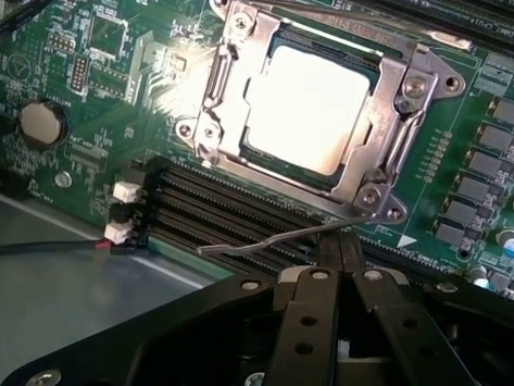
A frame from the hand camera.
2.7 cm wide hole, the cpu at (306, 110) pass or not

No

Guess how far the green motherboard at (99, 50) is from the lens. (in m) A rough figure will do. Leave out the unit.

0.18

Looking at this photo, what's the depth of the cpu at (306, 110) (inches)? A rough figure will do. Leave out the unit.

6

